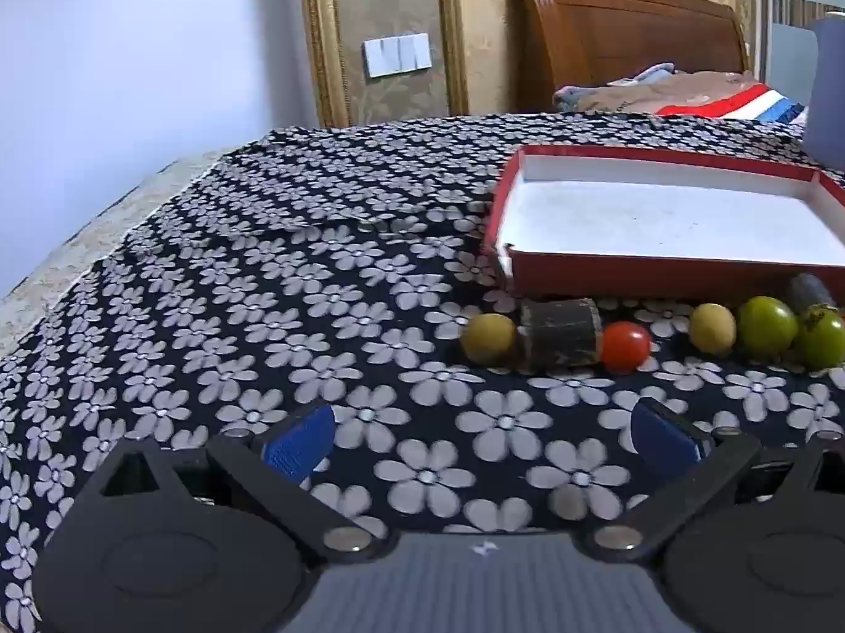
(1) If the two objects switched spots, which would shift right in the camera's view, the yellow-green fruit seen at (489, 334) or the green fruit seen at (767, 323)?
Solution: the yellow-green fruit
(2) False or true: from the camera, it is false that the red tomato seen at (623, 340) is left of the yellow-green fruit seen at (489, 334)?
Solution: true
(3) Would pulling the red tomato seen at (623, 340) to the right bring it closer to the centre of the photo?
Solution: no
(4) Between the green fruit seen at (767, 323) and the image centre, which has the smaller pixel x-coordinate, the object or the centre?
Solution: the centre
